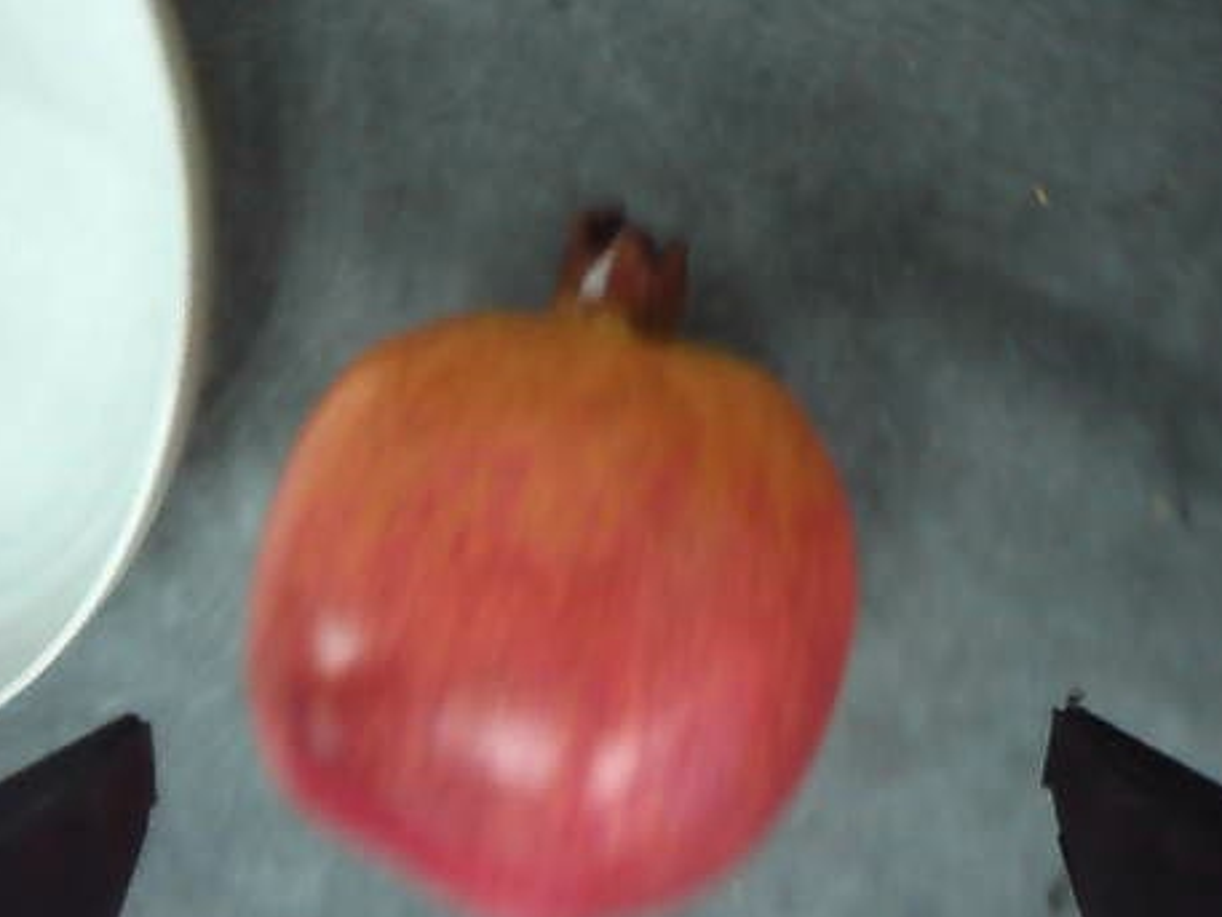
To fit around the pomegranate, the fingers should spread 3 inches.
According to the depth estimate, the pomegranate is 5 inches from the camera.
